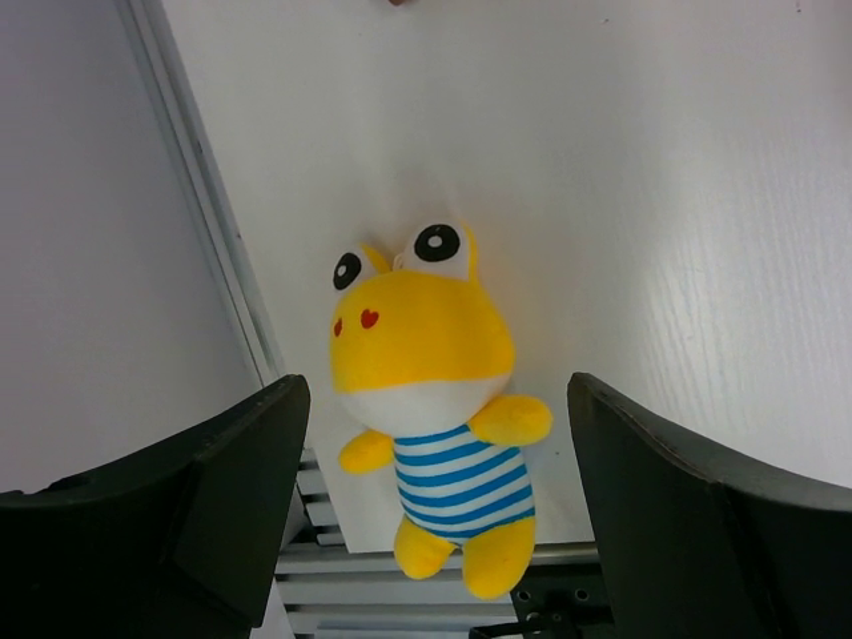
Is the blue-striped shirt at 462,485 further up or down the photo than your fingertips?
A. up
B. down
B.
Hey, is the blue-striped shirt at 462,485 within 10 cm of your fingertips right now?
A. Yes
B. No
B.
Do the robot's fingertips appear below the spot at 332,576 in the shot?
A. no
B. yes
A.
